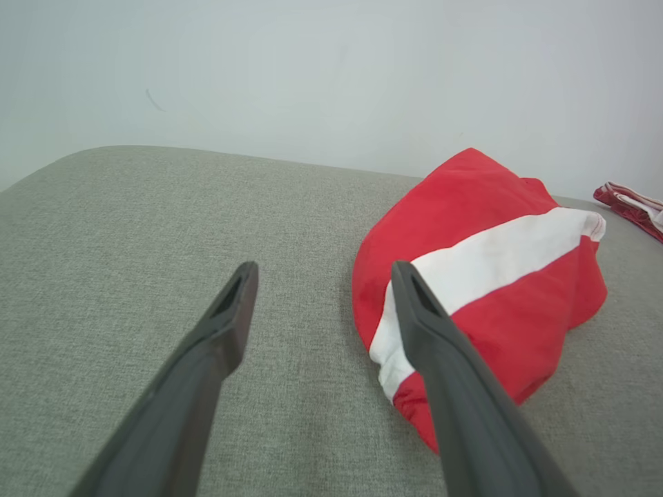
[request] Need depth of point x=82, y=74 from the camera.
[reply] Approximately 49.7 cm
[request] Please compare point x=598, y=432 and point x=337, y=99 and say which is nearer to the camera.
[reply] Point x=598, y=432
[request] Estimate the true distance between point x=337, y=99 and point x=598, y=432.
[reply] Approximately 50.9 cm
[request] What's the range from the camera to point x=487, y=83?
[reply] Approximately 53.9 cm
